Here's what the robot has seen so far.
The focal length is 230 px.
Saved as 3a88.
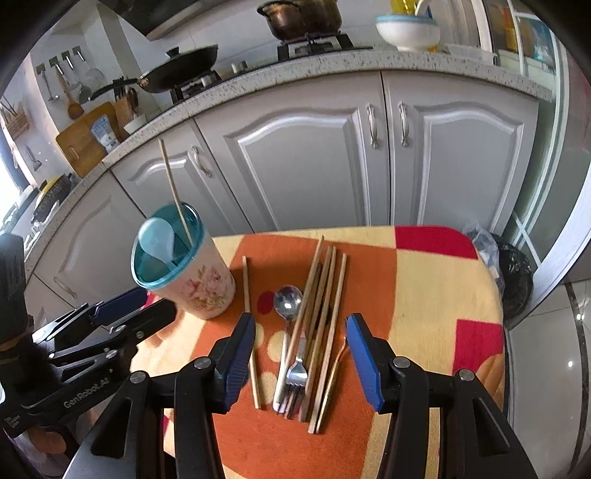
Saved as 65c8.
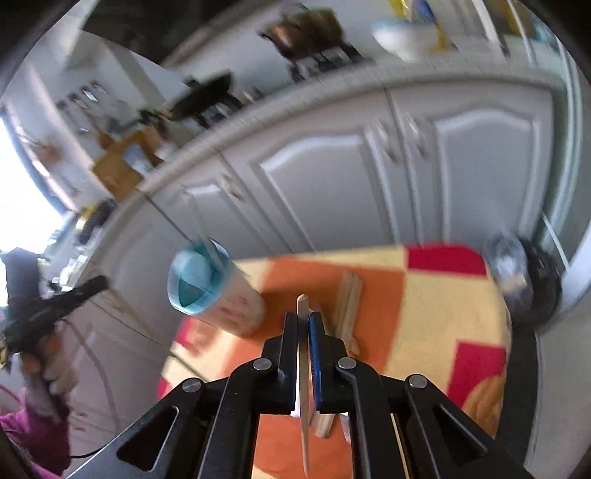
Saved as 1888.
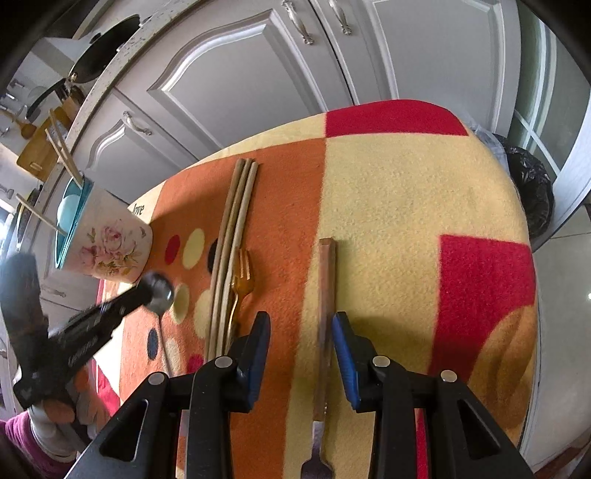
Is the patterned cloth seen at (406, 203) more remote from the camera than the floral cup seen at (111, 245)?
No.
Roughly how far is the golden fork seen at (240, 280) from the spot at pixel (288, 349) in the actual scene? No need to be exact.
6 cm.
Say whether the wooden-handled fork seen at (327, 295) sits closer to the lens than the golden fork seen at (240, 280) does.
Yes.
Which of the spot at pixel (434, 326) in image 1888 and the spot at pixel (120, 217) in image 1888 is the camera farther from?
The spot at pixel (120, 217) in image 1888.
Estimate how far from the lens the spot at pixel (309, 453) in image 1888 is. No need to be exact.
11 cm.
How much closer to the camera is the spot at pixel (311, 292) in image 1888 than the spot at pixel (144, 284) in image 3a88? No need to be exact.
8 cm.
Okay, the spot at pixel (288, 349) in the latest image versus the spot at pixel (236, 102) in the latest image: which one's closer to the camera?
The spot at pixel (288, 349) in the latest image.
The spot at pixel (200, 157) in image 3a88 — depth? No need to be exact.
53 cm.
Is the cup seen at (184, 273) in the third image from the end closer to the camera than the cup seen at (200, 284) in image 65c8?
Yes.
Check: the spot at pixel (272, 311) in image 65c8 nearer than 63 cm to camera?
Yes.
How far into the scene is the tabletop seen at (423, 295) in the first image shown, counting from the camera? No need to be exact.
25 cm.
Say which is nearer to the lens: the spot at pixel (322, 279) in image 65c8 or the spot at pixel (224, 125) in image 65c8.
The spot at pixel (322, 279) in image 65c8.
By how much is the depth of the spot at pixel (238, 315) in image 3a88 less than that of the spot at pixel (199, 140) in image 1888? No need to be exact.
18 cm.
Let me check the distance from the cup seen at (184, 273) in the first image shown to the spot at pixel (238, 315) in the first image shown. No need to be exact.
11 cm.
